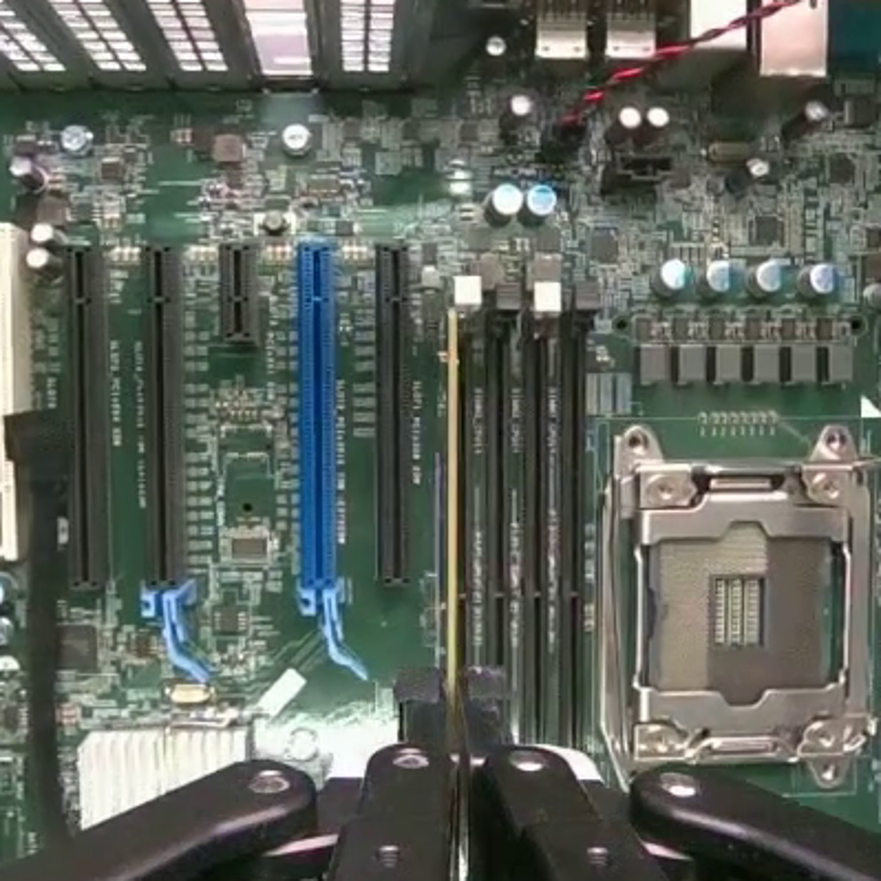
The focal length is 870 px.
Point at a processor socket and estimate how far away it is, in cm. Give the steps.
Position in the image: (734, 561)
Edges: (736, 462), (736, 762)
Span in pixels = 762 - 462 = 300 px
Physical span: about 8.3 cm
Depth = focal length * physical span / span in pixels = 870 * 8.3 / 300 = 24.1 cm
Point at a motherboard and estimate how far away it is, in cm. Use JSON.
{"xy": [561, 444], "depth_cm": 23.7}
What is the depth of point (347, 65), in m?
0.22
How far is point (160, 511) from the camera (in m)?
0.23
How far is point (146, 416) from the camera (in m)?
0.23
